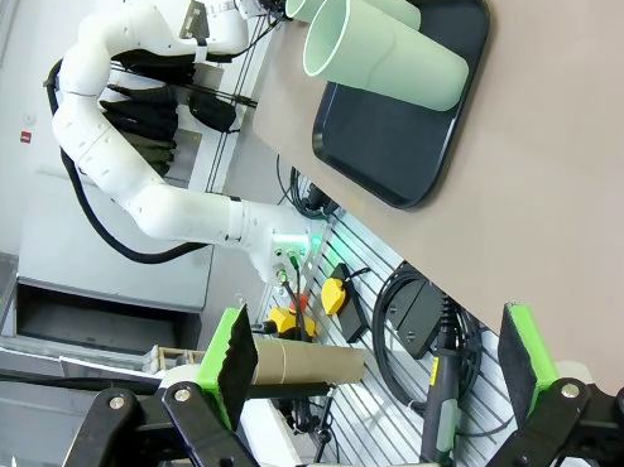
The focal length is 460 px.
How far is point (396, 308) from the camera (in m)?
0.72
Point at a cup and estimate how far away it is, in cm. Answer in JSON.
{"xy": [358, 48], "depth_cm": 39.0}
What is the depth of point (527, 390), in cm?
10.0
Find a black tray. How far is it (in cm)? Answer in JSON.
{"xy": [385, 143], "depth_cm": 58.2}
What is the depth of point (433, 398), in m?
0.55
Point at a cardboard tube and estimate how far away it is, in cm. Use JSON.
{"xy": [288, 361], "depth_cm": 69.0}
